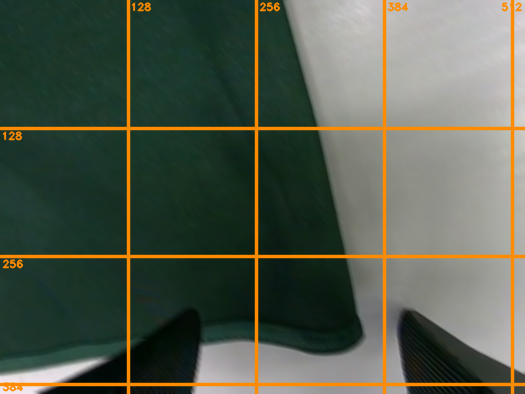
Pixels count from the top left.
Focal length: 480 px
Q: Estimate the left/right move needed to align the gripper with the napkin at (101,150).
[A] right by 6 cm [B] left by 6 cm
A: B
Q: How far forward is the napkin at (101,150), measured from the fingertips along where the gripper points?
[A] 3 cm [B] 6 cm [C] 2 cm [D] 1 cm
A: A
